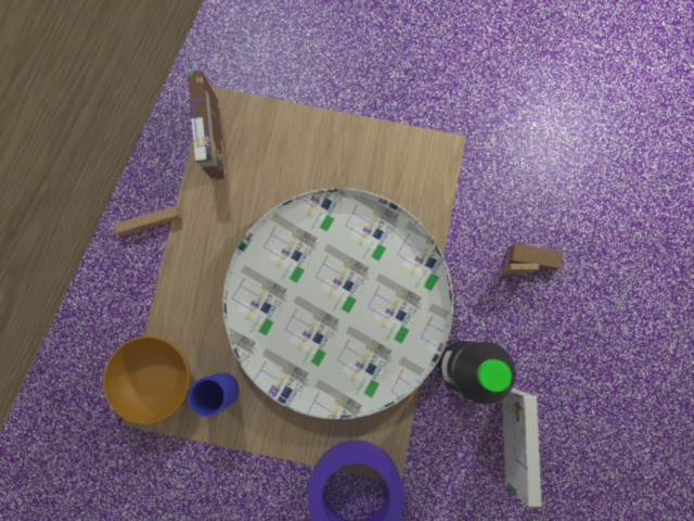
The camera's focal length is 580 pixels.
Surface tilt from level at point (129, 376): 39°
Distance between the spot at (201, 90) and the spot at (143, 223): 7.0 in
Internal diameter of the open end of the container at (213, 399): 1.4 in
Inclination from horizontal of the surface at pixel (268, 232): 27°
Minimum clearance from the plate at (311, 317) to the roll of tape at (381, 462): 1.2 in
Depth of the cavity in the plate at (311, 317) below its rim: 0.8 in
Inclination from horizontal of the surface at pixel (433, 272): 27°
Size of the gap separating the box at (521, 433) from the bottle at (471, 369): 0.7 in
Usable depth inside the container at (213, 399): 2.8 in
